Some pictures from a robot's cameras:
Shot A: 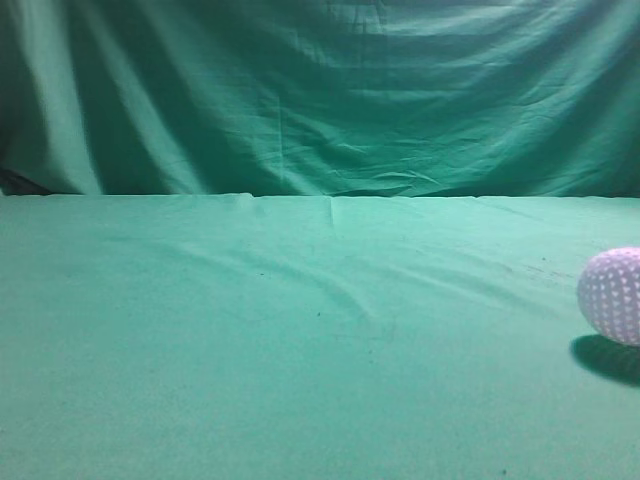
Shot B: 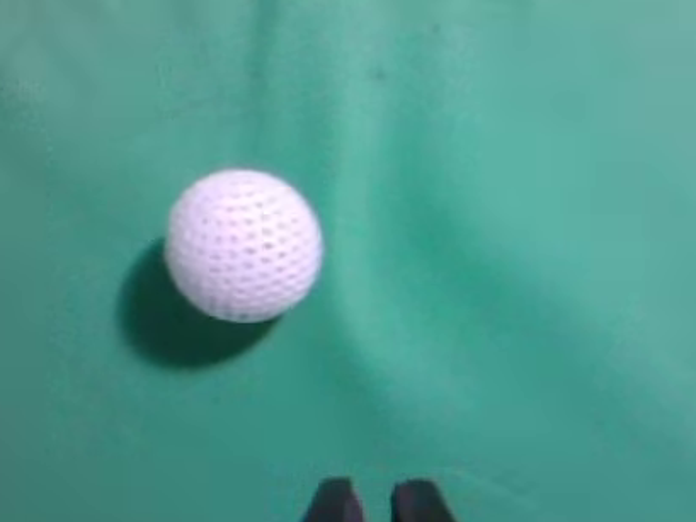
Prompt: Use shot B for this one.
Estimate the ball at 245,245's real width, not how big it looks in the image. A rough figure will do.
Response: About 4 centimeters.

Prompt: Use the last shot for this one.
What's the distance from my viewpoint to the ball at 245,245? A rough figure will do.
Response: Roughly 20 centimeters.

